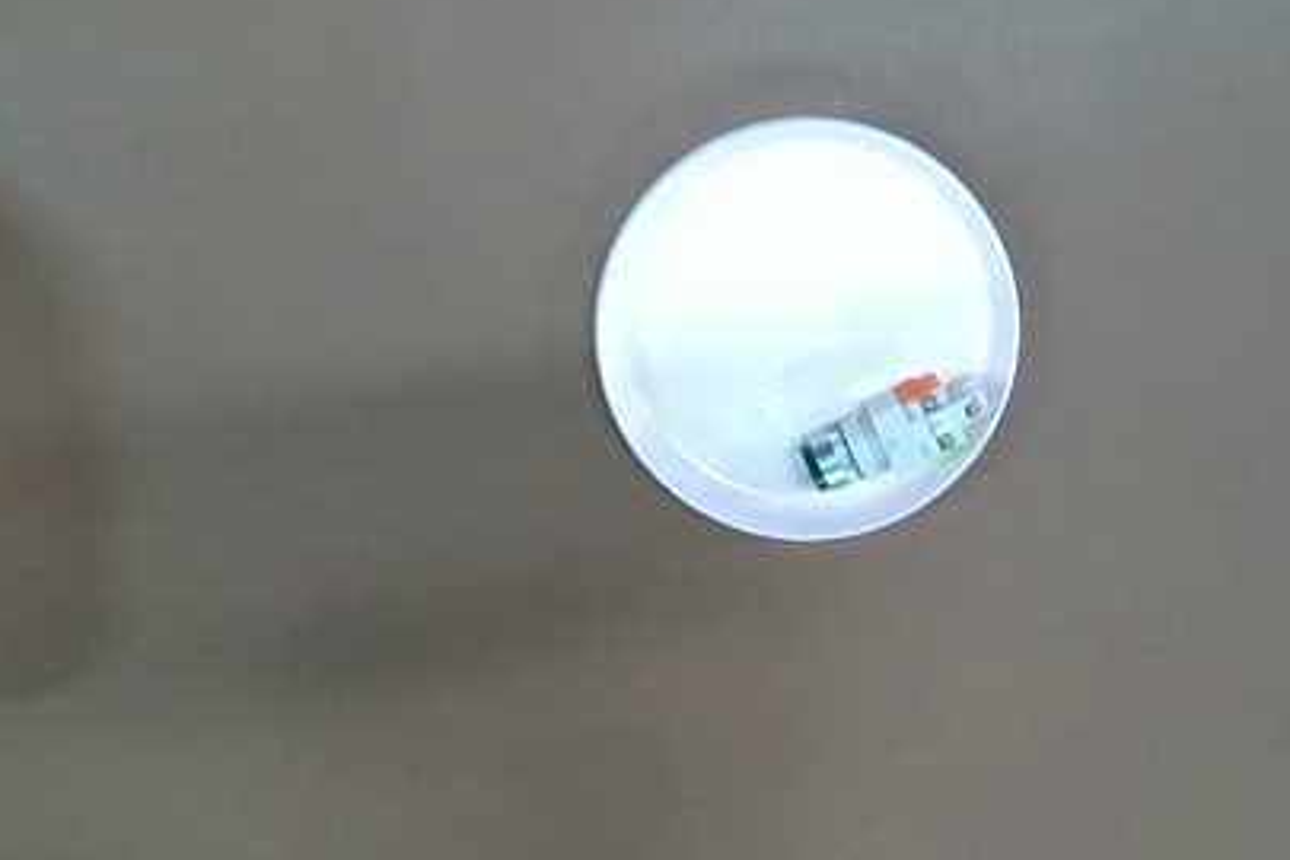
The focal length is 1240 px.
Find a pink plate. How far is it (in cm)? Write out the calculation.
Pixel: (804, 326)
Edge pixels: (597, 329), (1017, 329)
Size in the image = 1017 - 597 = 420 px
True size: about 18.5 cm
Depth = focal length * true size / size in the image = 1240 * 18.5 / 420 = 54.6 cm
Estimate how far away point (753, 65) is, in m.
0.531
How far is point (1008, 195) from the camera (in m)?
0.541
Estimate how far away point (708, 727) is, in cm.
60.5
